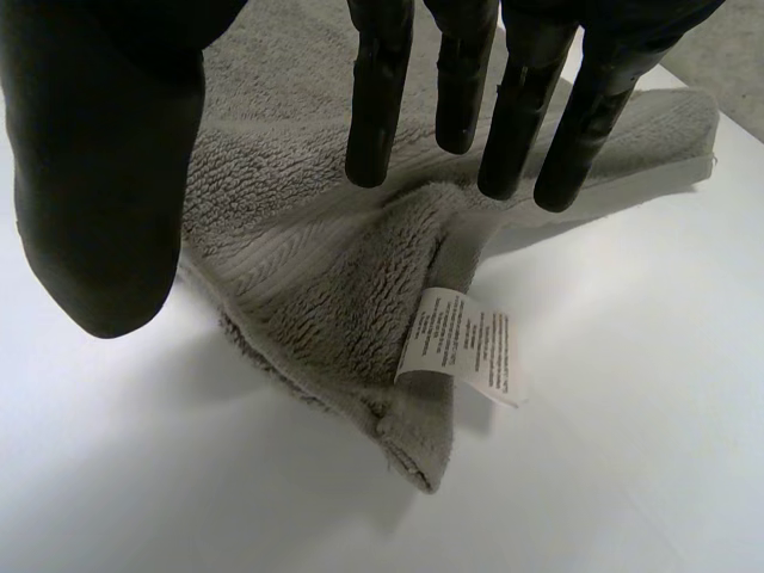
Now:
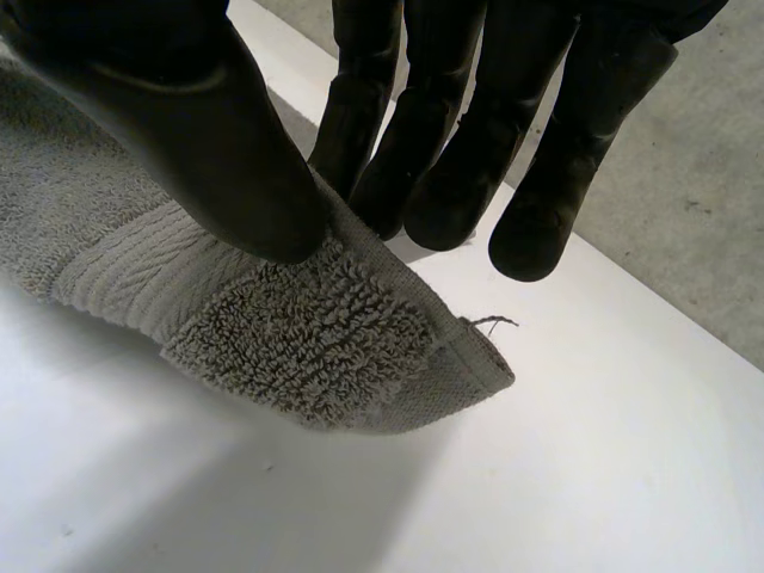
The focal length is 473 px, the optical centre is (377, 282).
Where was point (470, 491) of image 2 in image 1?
[677, 454]
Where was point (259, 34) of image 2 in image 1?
out of view
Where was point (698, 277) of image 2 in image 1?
out of view
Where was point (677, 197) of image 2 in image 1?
out of view
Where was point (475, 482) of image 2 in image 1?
[683, 447]
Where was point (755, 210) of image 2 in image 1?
out of view
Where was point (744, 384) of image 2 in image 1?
out of view
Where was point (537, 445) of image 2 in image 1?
[755, 422]
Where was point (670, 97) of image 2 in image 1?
out of view
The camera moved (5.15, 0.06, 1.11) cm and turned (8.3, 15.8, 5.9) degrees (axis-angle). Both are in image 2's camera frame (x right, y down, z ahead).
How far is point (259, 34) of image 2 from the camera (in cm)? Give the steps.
Match in image 1: out of view, so can't triangulate
Depth ≈ 65.1 cm
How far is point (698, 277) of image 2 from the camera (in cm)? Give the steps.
Match in image 1: out of view, so can't triangulate
Depth ≈ 56.5 cm
